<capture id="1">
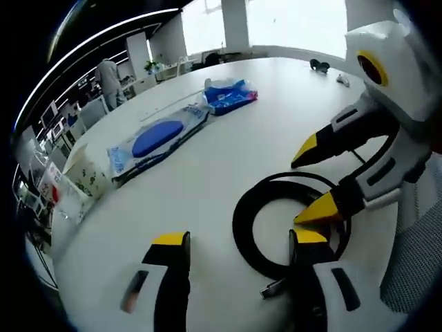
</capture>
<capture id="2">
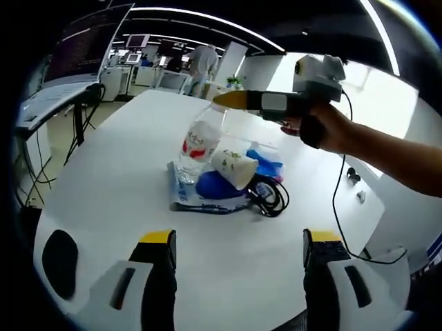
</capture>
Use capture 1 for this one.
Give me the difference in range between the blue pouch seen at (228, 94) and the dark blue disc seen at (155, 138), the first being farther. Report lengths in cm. That's about 8.8 cm.
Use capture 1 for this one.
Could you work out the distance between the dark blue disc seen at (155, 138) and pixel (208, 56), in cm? I'd say 256.1 cm.
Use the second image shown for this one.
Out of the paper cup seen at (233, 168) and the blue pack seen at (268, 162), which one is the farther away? The blue pack is further away.
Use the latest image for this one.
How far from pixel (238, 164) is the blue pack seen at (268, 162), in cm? I'd say 17.4 cm.
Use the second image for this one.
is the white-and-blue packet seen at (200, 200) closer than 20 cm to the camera Nope.
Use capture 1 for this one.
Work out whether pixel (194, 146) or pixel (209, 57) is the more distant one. Pixel (209, 57) is further.
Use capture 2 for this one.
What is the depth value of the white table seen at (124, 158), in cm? Its depth is about 25.2 cm.
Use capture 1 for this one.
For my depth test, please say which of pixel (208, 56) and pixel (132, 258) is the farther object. It would be pixel (208, 56).
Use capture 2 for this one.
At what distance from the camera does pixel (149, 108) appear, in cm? I'd say 51.8 cm.
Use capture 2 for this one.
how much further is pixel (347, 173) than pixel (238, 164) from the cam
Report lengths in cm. Around 67.6 cm, I think.
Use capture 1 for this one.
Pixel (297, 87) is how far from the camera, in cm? I'd estimate 39.0 cm.
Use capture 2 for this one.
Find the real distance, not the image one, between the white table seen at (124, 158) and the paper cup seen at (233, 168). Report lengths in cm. ~24.2 cm
